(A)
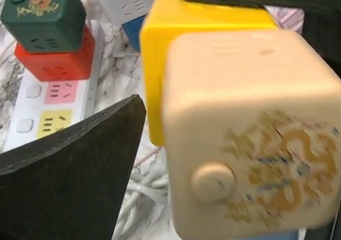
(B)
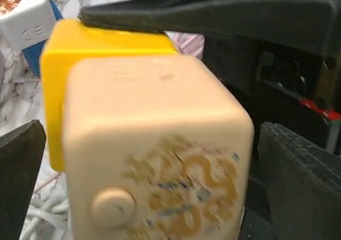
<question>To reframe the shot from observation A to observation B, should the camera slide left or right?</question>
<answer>right</answer>
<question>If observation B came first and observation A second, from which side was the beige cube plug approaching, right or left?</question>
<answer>left</answer>
